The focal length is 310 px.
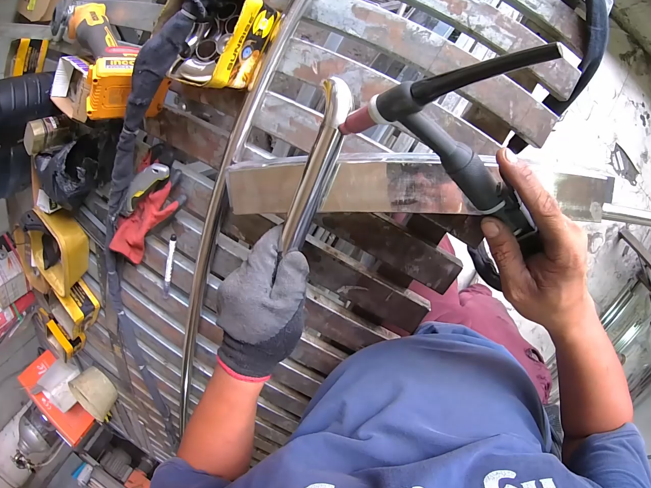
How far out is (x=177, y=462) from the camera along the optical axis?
282 millimetres

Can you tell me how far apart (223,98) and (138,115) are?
11.3 cm

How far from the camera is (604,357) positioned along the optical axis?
0.205 meters

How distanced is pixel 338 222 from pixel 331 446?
25.9 cm

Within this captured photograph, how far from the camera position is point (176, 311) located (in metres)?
0.525

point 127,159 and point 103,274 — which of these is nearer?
point 127,159

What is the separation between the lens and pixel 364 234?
38.3 centimetres

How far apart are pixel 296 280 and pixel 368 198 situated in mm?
103

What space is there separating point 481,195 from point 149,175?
1.412 ft

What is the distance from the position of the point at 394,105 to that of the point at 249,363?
0.279 metres

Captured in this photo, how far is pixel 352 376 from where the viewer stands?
34.7 cm

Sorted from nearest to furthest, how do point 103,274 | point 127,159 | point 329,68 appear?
point 329,68 < point 127,159 < point 103,274

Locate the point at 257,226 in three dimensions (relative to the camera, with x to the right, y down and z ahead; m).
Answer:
(-0.091, -0.024, 0.409)

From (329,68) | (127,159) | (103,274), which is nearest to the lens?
(329,68)

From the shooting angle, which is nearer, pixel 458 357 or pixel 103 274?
pixel 458 357

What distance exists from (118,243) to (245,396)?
1.179ft

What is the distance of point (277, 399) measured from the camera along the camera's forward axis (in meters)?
0.558

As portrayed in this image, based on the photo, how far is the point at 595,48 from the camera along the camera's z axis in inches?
8.11

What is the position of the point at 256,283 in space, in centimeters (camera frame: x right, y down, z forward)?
(-6.7, 3.7, 29.1)

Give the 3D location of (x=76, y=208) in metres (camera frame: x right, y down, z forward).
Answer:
(-0.502, -0.077, 0.473)

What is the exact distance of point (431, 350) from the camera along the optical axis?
356mm

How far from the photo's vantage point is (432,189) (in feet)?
0.892
